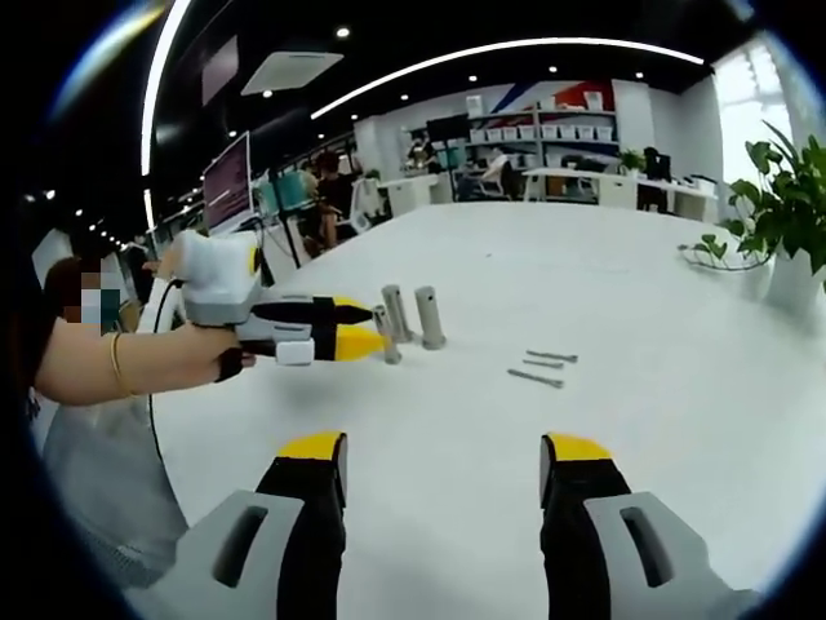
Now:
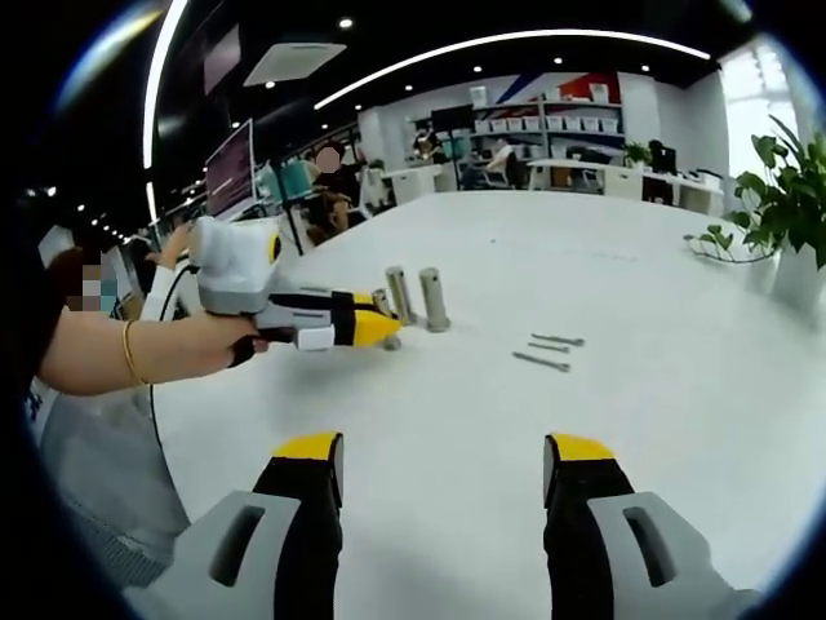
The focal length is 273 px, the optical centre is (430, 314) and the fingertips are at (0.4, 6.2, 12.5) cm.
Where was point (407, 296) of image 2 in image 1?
[403, 314]
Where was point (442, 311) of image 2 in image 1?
[437, 329]
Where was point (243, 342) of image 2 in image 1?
[228, 355]
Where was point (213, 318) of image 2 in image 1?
[198, 330]
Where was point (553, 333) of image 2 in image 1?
[547, 350]
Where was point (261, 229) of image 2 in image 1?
[241, 242]
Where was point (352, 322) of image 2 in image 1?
[333, 336]
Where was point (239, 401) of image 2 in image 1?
[236, 413]
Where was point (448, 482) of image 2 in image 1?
[445, 494]
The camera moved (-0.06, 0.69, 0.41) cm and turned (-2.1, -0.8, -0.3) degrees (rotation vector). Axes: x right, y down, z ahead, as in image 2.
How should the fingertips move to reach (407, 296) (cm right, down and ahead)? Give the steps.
Match in image 1: (403, 314)
Lens distortion: small
Corrected for the turn = (403, 314) rotated by (2.1, 0.8, 0.3) degrees = (407, 304)
Shift in y = 304 − 296 = 8 px, too small to triangulate
Depth by eye ≈ 28.9 cm
Right of the camera = (x − centre x) × depth / focal length = (407 − 430) × 28.9 / 273 = -2.4 cm
Down from the camera = (y − centre y) × depth / focal length = (296 − 314) × 28.9 / 273 = -1.9 cm
From the fingertips = (right, down, depth) − fingertips = (-2.4, -1.9, 28.9) − (0.4, 6.2, 12.5) = (-2.8, -8.1, 16.4) cm
Would closing now pinch that exact spot? no
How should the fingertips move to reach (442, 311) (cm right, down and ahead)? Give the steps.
Match in image 1: (437, 329)
Lens distortion: small
Corrected for the turn = (437, 329) rotated by (2.1, 0.8, 0.3) degrees = (441, 319)
Shift in y = 319 − 311 = 8 px, too small to triangulate
Depth by eye ≈ 27.4 cm
Right of the camera = (x − centre x) × depth / focal length = (442 − 430) × 27.4 / 273 = 1.2 cm
Down from the camera = (y − centre y) × depth / focal length = (311 − 314) × 27.4 / 273 = -0.3 cm
From the fingertips = (right, down, depth) − fingertips = (1.2, -0.3, 27.4) − (0.4, 6.2, 12.5) = (0.8, -6.5, 14.9) cm
Would closing now pinch that exact spot? no
